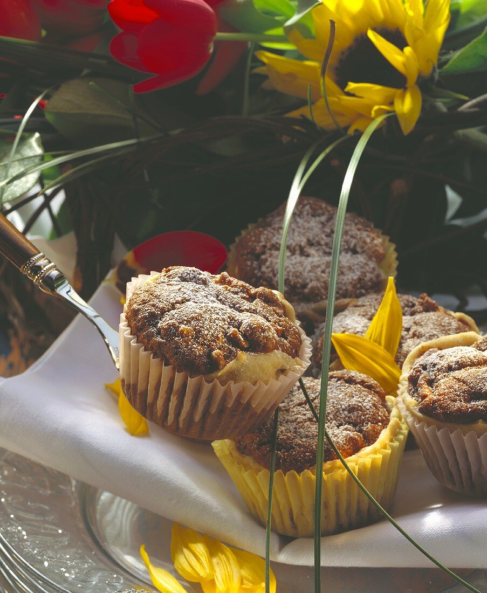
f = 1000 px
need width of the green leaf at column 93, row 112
1.3 inches
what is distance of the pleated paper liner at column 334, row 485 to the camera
14.6 inches
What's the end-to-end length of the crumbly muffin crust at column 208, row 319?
2.4 inches
